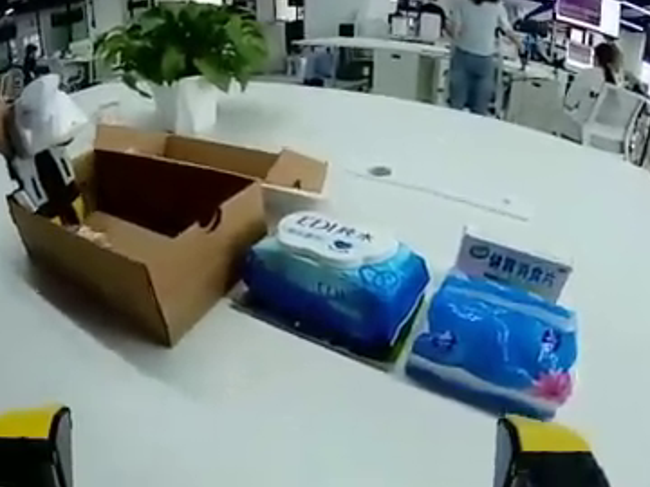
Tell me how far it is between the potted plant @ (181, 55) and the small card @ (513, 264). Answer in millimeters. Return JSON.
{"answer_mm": 651}
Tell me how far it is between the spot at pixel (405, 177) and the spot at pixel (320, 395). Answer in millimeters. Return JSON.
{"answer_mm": 414}
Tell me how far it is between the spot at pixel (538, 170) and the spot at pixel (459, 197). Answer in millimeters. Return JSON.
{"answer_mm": 274}
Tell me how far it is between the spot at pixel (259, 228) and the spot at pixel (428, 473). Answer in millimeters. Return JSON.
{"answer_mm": 268}
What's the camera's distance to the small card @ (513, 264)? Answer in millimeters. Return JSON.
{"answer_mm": 332}
